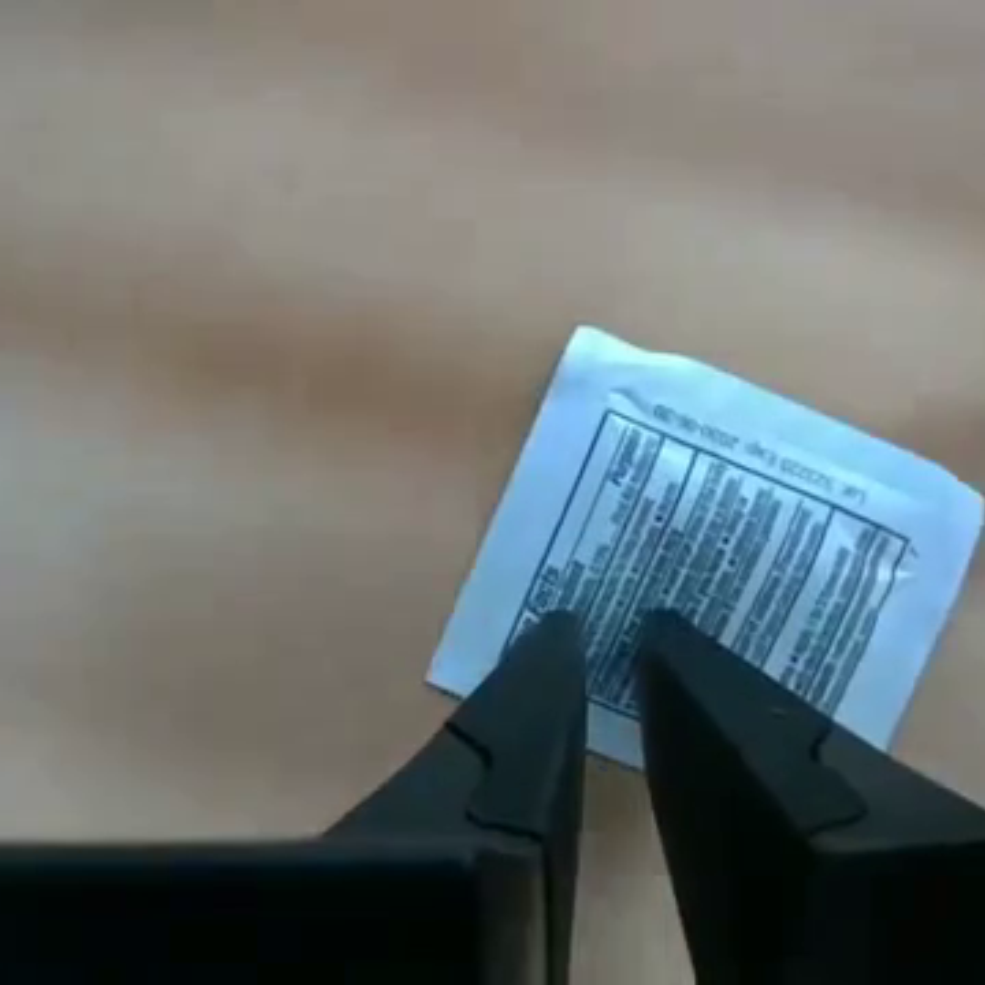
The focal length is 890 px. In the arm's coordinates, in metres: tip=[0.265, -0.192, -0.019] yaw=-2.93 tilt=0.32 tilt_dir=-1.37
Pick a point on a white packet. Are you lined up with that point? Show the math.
White packet: at (704, 504)
Where the gripper would land: (622, 641)
Offset right in the picture: about 0.009 m
Offset up in the picture: about 0.017 m
Picture right, in the arm's axes = (cos(yaw), sin(yaw)) = (cos(-2.93), sin(-2.93)) = (-0.978, -0.210)
Picture up, in the arm's axes = (-sin(yaw), cos(yaw)) = (0.210, -0.978)
Move = offset right * picture right + offset up * picture up = 0.009 * (-0.978, -0.210) + 0.017 * (0.210, -0.978) = (-0.005, -0.019) m
Target = tip + move = (0.265, -0.192) + (-0.005, -0.019) = (0.260, -0.211) m
Distance to move = sqrt((-0.005)^2 + (-0.019)^2) = 0.01965 m
Lined up (within 0.02 m)? 0.01965 < 0.02, so yes
